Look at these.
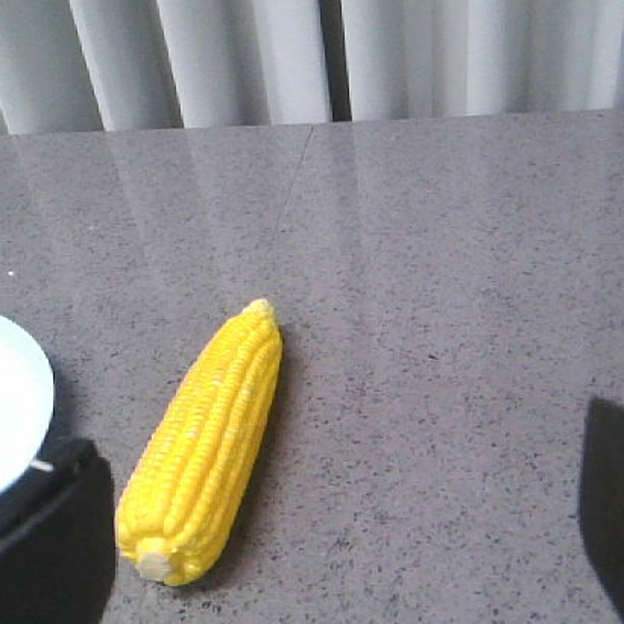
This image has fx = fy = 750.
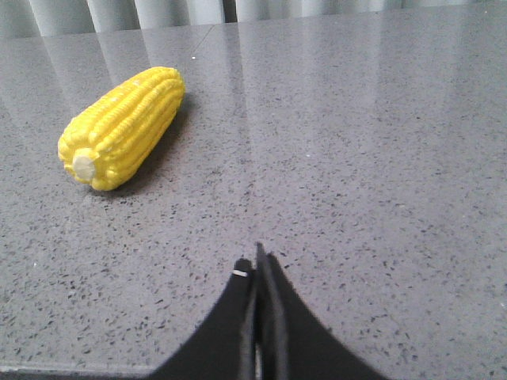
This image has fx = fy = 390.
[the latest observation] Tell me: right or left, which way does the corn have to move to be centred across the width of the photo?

Right

